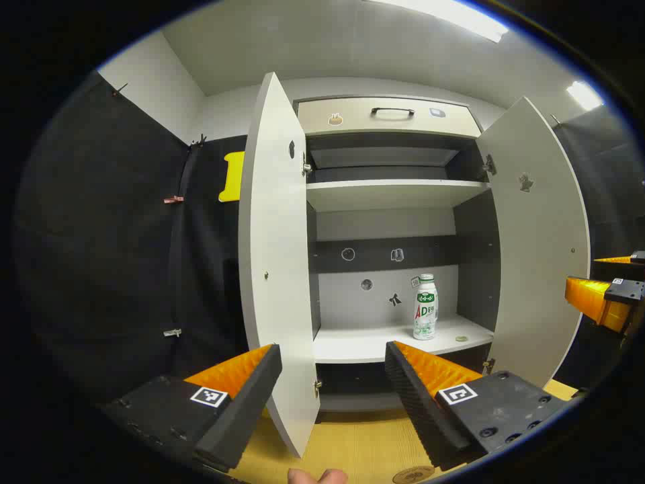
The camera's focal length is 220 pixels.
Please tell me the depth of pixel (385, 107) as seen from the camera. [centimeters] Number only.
47.5
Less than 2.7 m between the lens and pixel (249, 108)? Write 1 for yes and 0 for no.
1
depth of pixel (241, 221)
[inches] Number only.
8.3
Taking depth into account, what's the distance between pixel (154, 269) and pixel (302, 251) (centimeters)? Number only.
80.4
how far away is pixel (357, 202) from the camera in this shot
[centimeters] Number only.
63.5
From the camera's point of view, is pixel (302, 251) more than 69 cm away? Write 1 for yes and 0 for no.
0
